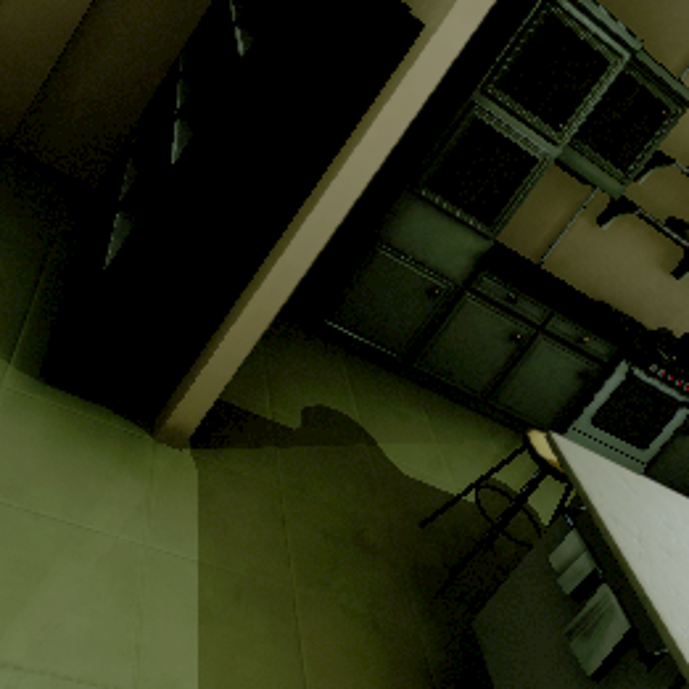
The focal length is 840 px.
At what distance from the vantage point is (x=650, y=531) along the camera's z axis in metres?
2.70

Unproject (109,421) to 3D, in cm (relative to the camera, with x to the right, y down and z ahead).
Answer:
(-75, 24, 306)

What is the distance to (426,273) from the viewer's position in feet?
14.8

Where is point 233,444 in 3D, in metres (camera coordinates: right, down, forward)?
(-0.38, 0.36, 3.36)

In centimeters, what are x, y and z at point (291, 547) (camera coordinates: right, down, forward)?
(-14, 67, 304)

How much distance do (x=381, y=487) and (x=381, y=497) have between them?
0.08 metres

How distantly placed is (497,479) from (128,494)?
7.23 feet

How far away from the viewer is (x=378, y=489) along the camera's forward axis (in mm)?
3680

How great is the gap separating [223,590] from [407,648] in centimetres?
68

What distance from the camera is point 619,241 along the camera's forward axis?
517 cm

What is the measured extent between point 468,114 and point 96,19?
1.82 metres

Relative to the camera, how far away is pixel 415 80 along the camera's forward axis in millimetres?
2568

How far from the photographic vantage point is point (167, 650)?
241cm

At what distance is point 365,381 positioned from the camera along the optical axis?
4.51 meters

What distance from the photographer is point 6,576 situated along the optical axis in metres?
2.34

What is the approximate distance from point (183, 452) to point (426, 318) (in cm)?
188

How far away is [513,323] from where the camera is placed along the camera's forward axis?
4746mm

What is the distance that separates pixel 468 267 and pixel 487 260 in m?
0.12
